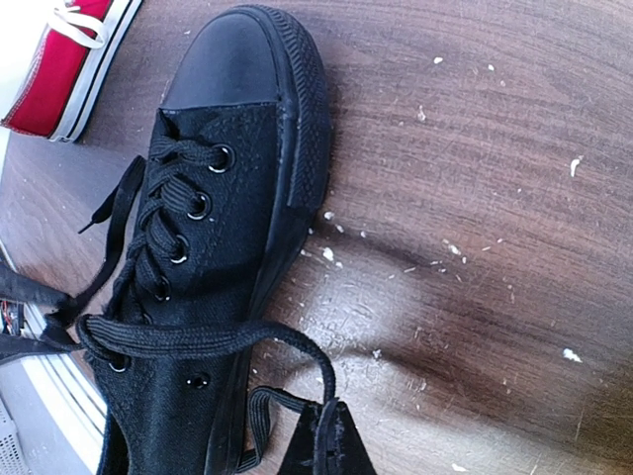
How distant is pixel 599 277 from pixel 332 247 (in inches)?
4.14

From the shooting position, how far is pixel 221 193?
0.104m

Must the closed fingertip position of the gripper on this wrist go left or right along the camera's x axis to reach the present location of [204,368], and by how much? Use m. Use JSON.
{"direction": "left", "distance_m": 0.044}

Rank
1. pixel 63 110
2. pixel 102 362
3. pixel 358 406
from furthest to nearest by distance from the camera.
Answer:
pixel 63 110 → pixel 358 406 → pixel 102 362

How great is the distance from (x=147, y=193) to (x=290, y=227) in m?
0.056

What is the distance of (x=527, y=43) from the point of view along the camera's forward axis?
0.331 ft

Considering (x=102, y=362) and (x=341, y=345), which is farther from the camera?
(x=341, y=345)

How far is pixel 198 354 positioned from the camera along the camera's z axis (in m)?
0.093

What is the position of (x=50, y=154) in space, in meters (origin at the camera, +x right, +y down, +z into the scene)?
(-0.290, -0.086, 0.270)

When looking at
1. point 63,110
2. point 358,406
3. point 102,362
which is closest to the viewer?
point 102,362

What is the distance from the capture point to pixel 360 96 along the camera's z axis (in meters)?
0.131

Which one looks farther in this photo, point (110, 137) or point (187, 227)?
point (110, 137)

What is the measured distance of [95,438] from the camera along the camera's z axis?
0.744 feet

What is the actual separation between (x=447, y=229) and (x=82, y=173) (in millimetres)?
276

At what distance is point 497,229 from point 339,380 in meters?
0.086

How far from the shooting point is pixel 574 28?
0.300 feet

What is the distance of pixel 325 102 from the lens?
4.69 inches

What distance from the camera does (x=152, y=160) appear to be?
0.116 meters

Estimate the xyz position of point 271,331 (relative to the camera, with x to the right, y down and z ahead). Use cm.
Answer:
(-1.7, 3.2, 10.8)

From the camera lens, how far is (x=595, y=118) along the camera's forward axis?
91mm

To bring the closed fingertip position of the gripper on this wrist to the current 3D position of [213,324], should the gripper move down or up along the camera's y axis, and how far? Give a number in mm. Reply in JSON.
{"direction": "up", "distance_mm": 24}

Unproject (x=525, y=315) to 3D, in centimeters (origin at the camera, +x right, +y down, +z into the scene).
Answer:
(7.3, 2.8, 10.2)

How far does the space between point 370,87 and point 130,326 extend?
125mm

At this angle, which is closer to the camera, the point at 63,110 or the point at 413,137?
the point at 413,137

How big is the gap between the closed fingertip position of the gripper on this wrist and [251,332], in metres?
0.035

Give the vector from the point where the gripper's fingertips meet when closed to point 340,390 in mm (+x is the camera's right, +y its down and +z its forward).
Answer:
(6, 11, 39)

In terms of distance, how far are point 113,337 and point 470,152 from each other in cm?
13.7
